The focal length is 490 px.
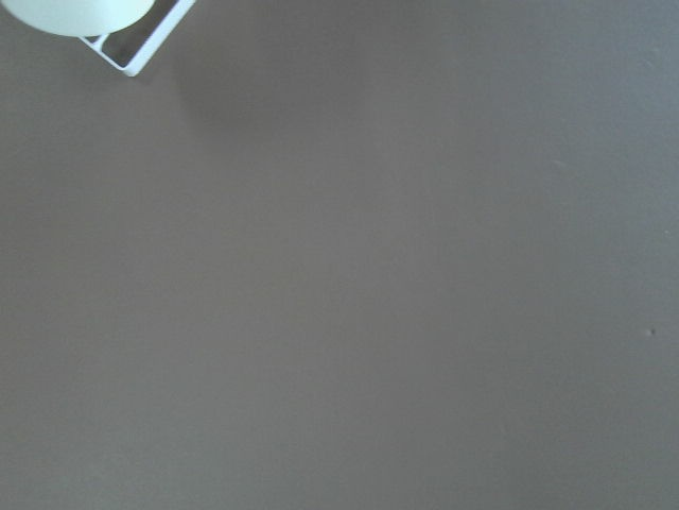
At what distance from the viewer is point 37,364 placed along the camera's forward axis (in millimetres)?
312

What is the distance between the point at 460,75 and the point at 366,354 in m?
0.186

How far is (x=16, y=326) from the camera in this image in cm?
31.0

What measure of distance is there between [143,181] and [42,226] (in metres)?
0.069

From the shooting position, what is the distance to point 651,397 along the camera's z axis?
32.6 centimetres

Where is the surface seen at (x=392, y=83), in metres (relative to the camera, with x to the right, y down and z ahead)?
(0.033, -0.109, 0.309)

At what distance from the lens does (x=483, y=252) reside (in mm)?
318

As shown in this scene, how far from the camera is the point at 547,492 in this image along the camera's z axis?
0.330 meters

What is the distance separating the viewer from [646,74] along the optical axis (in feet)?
1.038

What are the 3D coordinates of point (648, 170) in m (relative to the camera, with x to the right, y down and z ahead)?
(0.200, -0.057, 0.319)

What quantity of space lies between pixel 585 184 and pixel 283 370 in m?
0.228

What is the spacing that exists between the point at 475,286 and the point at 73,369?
0.262m

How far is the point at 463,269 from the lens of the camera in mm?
317

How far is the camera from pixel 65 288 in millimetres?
309

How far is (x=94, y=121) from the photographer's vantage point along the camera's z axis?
0.303 m

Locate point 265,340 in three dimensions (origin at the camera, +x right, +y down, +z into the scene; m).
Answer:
(-0.047, 0.052, 0.314)

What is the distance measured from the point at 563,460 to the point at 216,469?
0.229 meters

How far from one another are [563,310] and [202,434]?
24.7 cm
